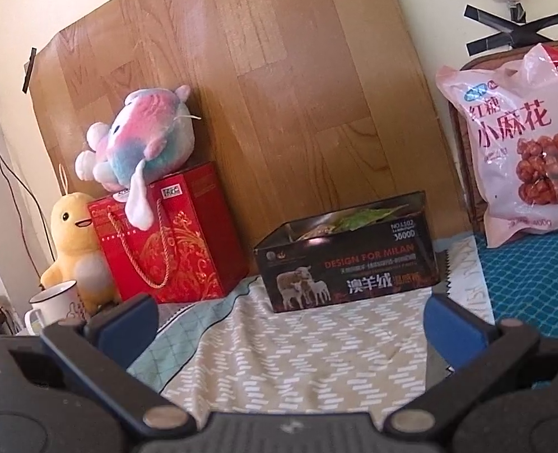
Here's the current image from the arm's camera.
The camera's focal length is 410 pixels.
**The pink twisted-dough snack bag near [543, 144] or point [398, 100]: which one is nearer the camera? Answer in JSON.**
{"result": "pink twisted-dough snack bag near [543, 144]"}

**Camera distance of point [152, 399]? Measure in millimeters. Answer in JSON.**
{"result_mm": 64}

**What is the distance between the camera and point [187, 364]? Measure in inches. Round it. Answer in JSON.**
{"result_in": 17}

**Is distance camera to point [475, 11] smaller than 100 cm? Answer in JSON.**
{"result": true}

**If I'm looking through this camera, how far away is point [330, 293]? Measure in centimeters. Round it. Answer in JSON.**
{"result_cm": 47}

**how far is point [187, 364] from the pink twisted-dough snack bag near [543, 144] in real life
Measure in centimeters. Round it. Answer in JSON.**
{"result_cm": 46}

